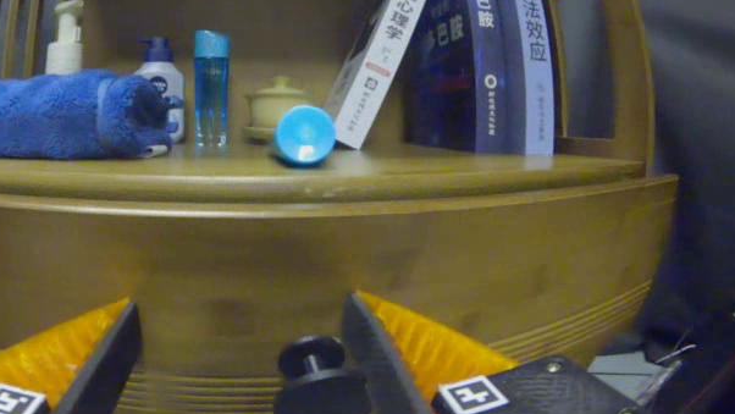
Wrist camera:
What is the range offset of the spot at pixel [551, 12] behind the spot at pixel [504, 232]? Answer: Estimated 135 millimetres.
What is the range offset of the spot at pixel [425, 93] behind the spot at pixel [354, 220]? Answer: Estimated 300 millimetres.
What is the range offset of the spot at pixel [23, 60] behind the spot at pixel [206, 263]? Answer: Estimated 134 millimetres.
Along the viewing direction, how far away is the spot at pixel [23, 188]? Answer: 122 millimetres from the camera.
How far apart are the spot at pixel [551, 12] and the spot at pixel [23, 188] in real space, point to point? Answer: The distance is about 436 millimetres.
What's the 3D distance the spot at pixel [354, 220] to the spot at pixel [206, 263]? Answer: Roughly 58 millimetres in a straight line.
